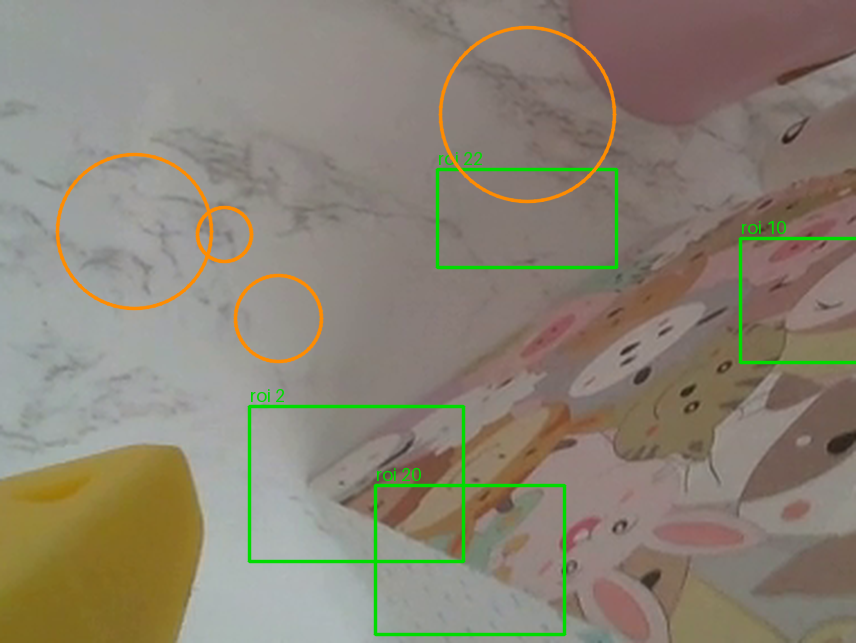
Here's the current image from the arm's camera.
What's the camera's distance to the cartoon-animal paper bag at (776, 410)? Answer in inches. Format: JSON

{"value_in": 7.0}

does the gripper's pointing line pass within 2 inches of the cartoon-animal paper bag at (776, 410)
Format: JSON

{"value": false}

